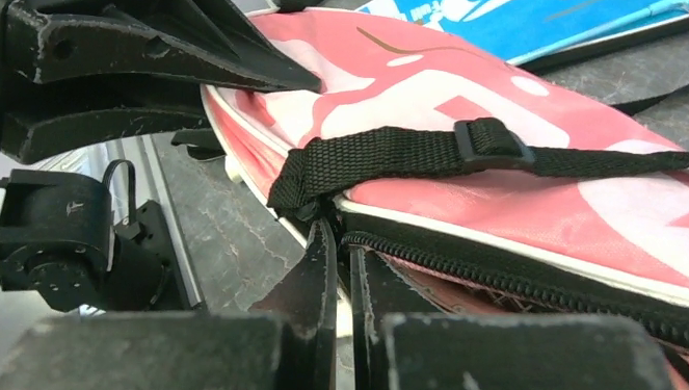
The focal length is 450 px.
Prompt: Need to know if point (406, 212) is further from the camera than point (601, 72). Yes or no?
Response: No.

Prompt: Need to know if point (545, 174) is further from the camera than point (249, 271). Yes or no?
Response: No.

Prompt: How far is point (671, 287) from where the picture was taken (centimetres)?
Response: About 9.7 cm from the camera.

